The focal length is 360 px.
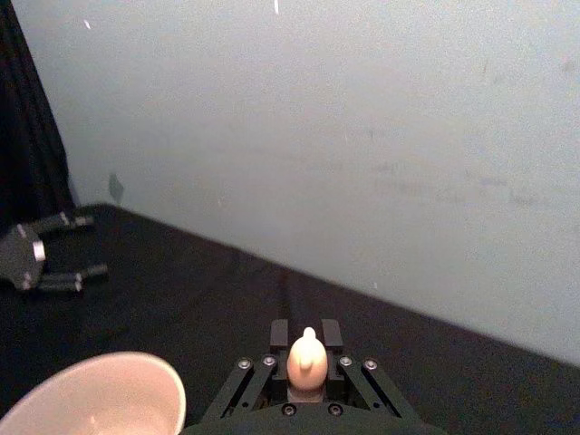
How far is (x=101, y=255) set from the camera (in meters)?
0.619

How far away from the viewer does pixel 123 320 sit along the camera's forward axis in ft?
1.500

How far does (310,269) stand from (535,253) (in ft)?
0.952

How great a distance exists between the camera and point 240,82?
1.609 feet

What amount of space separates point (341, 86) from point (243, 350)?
1.053 feet

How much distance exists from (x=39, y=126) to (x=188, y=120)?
1.666 ft

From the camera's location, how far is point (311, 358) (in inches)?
5.08

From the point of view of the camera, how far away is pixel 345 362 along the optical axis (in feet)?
0.435

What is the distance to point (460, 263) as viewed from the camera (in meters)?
0.404

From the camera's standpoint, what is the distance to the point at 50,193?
90.3cm

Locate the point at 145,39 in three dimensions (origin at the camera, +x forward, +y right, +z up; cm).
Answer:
(57.1, -22.9, 28.8)

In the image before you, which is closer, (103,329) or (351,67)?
(351,67)

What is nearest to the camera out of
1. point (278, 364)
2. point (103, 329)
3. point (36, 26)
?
point (278, 364)

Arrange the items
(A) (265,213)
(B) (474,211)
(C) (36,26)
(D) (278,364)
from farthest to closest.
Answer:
(C) (36,26), (A) (265,213), (B) (474,211), (D) (278,364)

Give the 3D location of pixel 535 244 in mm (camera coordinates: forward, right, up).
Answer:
(353, 247, -26)

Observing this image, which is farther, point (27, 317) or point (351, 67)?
point (27, 317)

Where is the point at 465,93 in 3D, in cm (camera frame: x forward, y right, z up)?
(34.0, 17.0, 11.9)

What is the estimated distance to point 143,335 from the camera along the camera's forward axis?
1.408 ft

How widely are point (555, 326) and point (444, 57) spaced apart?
0.982 feet

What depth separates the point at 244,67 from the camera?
1.570 feet

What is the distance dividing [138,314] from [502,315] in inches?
17.43

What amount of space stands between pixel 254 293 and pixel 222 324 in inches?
2.78

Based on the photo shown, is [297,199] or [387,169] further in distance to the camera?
[297,199]
